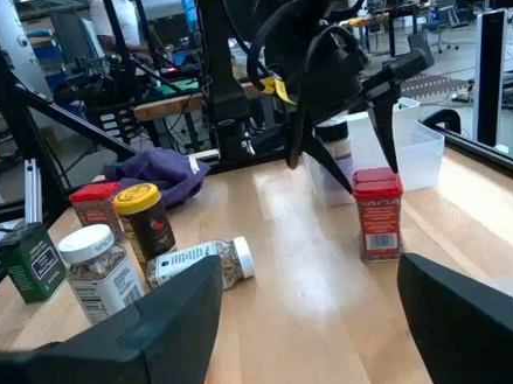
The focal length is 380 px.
How wide must the gripper open to fit around the red-capped container at (376, 184) (centimetres)? Number only.
Answer:
3.9
Estimate the distance from the camera to the red-capped container at (376, 184). Use centimetres. Number only.
Answer:
38.2
Okay, and how long is the red-capped container at (376, 184) (centimetres)? Number only.
Answer:
10.1
